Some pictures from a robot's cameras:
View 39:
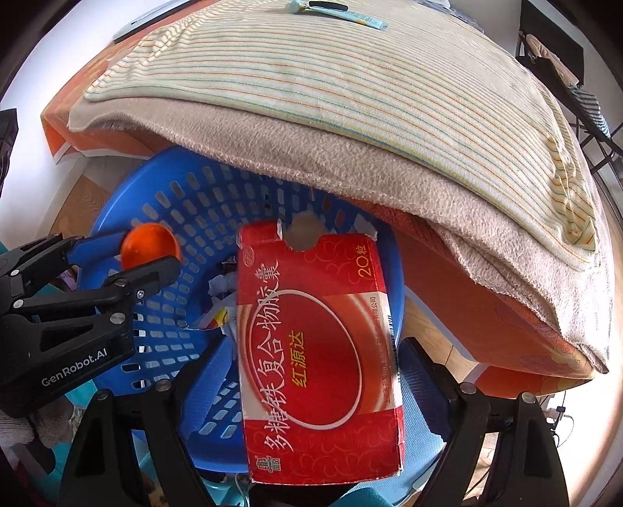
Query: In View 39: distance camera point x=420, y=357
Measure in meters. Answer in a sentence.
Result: Along the camera's viewing axis, point x=420, y=357 is 0.085m out.
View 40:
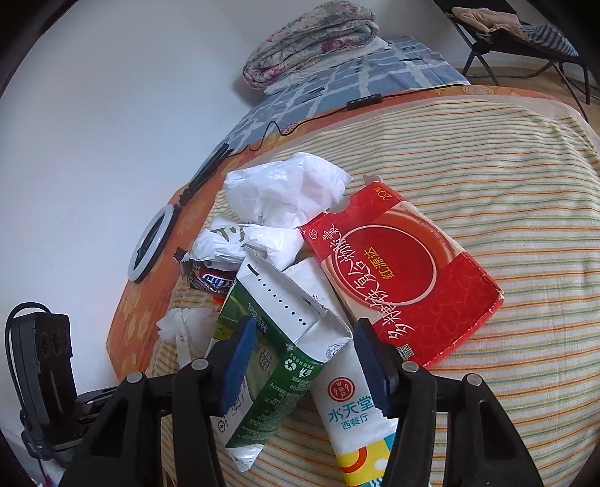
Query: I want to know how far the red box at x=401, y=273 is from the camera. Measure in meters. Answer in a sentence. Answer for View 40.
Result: The red box at x=401, y=273 sits 0.126m from the camera.
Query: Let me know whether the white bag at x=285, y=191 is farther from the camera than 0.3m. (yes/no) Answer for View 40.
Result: no
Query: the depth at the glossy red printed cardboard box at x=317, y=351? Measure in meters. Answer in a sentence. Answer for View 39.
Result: The camera is separated from the glossy red printed cardboard box at x=317, y=351 by 0.096m.
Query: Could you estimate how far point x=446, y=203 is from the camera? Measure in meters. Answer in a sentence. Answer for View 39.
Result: Seen from the camera, point x=446, y=203 lies at a depth of 0.087m.
